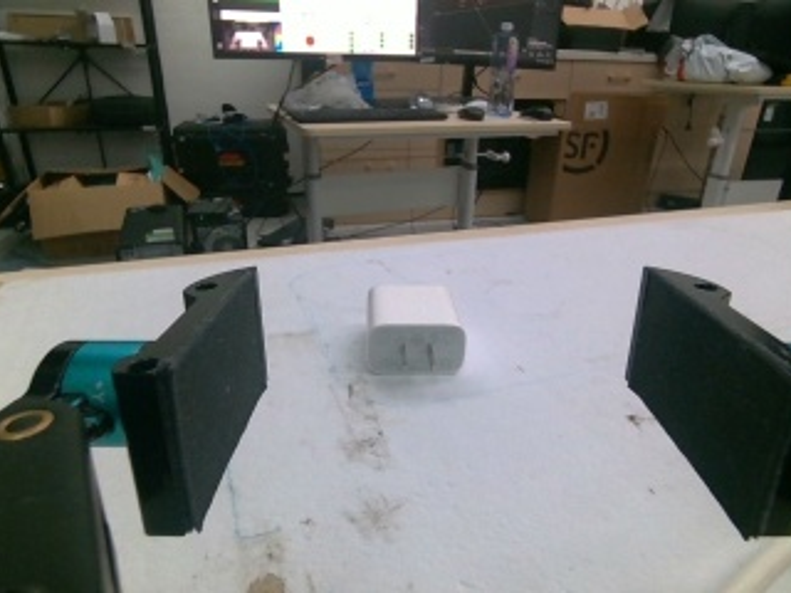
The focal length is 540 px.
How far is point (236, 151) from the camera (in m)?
2.593
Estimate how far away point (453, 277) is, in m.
0.377
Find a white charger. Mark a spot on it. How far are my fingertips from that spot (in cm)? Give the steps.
Where the fingertips would meet: at (446, 331), depth ≈ 11.4 cm
White charger: at (416, 334), depth ≈ 25.4 cm
Ahead = object depth − fingertip depth = 25.4 − 11.4 = 14.0 cm
Right of the fingertips ≈ -0.2 cm
Down from the fingertips ≈ 1.1 cm
Total distance = √(ahead² + right² + down²) = √(14.0² + (-0.2)² + 1.1²) = 14.0 cm
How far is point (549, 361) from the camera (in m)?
0.280
